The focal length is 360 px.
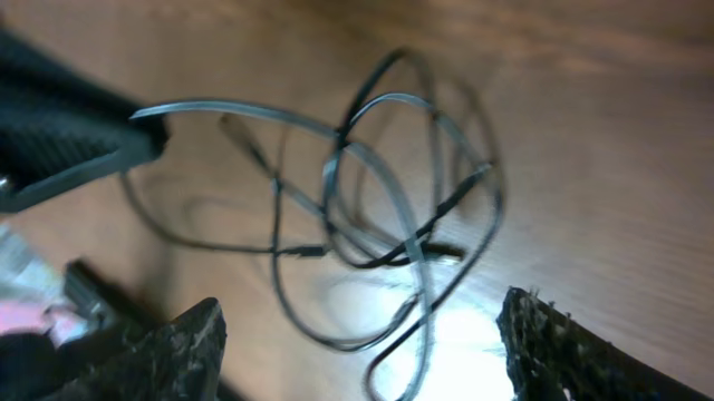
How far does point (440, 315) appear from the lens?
275mm

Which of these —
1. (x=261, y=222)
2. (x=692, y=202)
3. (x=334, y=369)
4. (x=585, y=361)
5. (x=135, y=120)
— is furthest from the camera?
(x=261, y=222)

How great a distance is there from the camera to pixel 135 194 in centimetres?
48.5

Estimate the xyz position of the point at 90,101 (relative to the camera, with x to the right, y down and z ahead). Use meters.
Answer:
(-0.107, -0.039, 0.146)

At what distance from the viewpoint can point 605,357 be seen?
6.1 centimetres

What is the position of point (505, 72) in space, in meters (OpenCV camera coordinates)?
(0.104, -0.086, 0.245)

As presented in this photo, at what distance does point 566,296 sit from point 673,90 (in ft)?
0.44

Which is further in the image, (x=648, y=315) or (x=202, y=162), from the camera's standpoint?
(x=202, y=162)

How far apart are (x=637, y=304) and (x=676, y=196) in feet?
0.22

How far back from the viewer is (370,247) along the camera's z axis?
11.94 inches

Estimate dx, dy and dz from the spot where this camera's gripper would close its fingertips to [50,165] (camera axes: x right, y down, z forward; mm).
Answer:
(-127, -49, 55)

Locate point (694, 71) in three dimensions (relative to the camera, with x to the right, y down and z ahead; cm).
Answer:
(18.6, -7.0, 19.7)

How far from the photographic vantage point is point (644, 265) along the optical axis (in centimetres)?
21.1

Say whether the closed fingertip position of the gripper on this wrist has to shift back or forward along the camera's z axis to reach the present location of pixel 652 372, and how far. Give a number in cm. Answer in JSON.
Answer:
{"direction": "back", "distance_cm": 3.8}

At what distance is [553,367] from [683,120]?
8.14 inches

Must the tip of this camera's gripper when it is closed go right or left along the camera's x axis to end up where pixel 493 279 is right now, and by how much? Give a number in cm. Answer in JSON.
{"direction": "right", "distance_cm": 9.9}

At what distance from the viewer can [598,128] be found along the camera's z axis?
22.0 cm

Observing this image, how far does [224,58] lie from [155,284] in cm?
30.0

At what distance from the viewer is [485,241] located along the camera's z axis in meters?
0.26

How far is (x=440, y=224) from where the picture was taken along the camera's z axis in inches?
10.73

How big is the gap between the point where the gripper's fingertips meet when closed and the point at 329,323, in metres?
0.25

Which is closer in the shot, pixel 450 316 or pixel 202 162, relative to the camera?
pixel 450 316

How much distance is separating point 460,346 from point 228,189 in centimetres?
27.4

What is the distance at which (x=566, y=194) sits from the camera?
0.753 feet

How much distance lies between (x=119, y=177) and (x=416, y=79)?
0.44m

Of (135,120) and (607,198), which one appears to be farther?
(607,198)

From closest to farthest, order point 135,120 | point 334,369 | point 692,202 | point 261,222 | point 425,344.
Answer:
point 135,120, point 692,202, point 425,344, point 334,369, point 261,222
